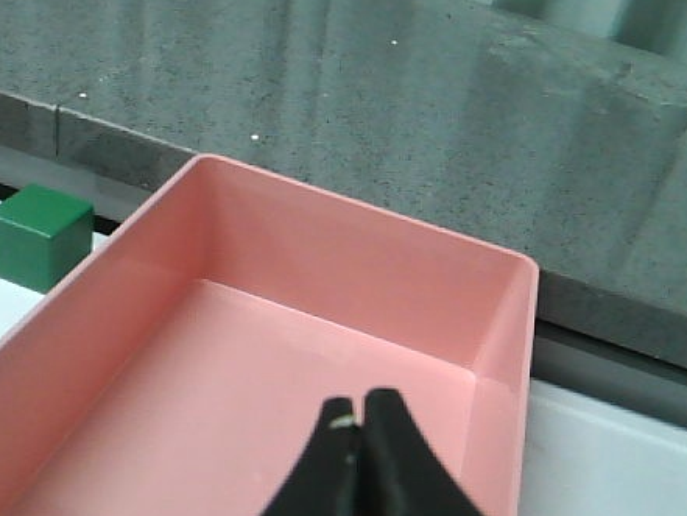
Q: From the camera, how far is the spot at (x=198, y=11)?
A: 770 mm
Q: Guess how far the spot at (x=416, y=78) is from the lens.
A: 745 mm
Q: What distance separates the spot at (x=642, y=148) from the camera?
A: 716 mm
